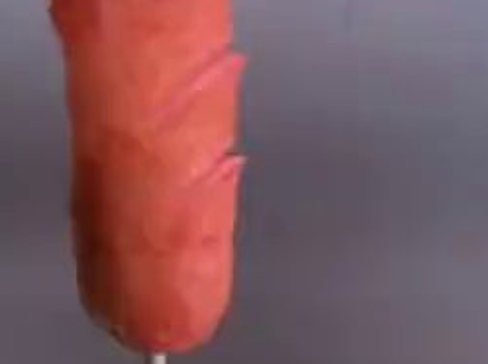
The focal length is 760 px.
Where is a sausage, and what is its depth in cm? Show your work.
Pixel: (144, 63)
Opposite edges: (64, 46), (233, 23)
Span in the image = √((233 - 64)² + (46 - 23)²) = 171 px
Actual span ≈ 2.5 cm
Distance from the camera = focal length · actual span / span in the image = 760 · 2.5 / 171 = 11.1 cm
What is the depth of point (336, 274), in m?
0.32
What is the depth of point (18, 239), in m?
0.30
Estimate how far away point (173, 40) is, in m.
0.11
